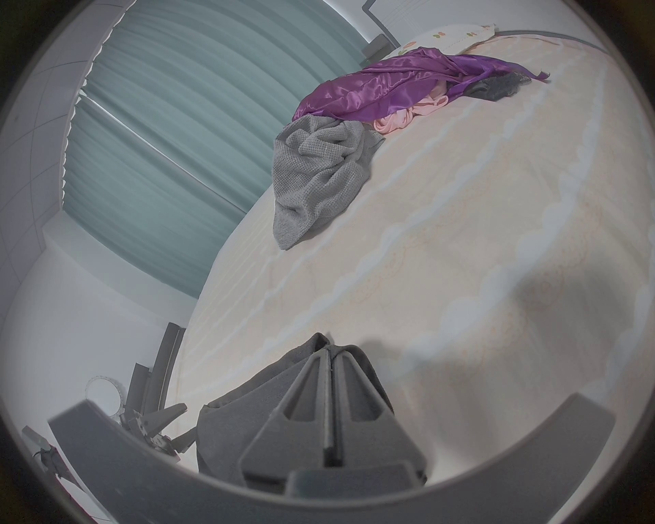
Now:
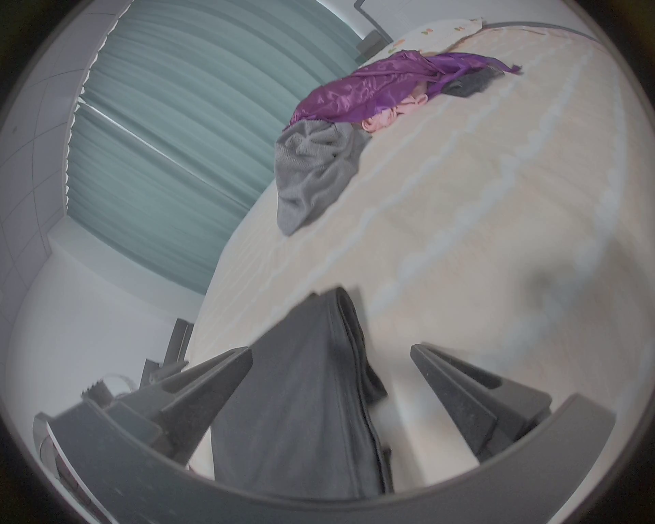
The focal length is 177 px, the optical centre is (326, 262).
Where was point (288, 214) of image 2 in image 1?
[286, 224]
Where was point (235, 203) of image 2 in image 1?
[233, 207]
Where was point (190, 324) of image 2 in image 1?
[182, 330]
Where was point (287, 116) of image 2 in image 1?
[288, 116]
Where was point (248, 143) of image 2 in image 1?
[248, 145]
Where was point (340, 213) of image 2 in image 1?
[351, 227]
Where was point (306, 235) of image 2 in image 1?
[308, 252]
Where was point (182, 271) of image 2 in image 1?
[176, 274]
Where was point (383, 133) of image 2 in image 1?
[399, 135]
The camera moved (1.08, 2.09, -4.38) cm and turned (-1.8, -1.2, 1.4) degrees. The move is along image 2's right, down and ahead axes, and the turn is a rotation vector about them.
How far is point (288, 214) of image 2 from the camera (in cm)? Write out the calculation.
In image 1: (286, 224)
Lens distortion: small
With the camera's turn undone = (286, 224) rotated by (1.8, 1.2, -1.4) degrees = (289, 219)
Disparity in y = 219 - 214 = 5 px, too small to triangulate
Depth ≈ 29.4 cm
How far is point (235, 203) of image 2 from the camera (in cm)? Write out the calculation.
In image 1: (233, 207)
Lens distortion: too large to triangulate
Depth ≈ 147.6 cm
